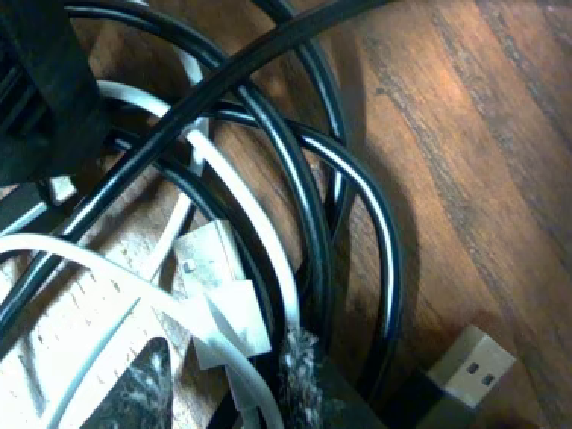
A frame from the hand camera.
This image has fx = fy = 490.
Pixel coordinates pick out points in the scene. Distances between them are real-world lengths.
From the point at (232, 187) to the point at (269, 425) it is 0.044 metres.
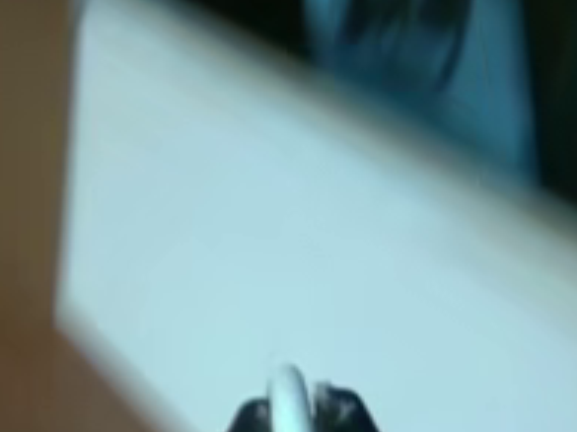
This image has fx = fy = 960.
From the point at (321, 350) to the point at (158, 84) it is 0.300 metres.
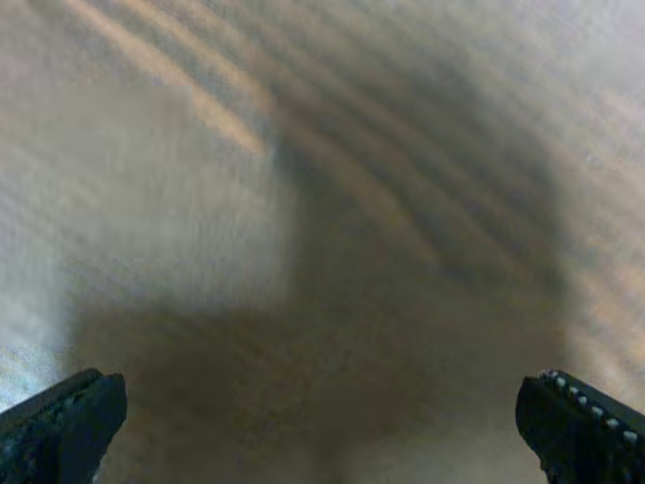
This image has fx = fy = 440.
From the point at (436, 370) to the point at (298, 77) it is 0.097 metres.
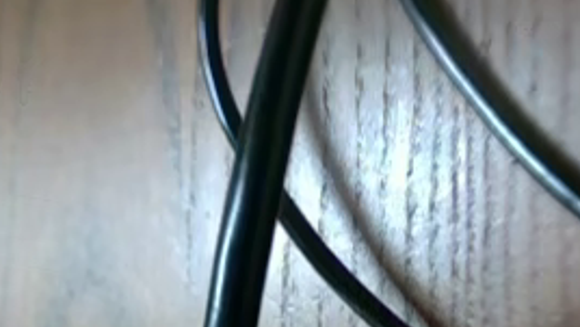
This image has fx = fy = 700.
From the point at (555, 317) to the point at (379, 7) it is 0.060 metres.
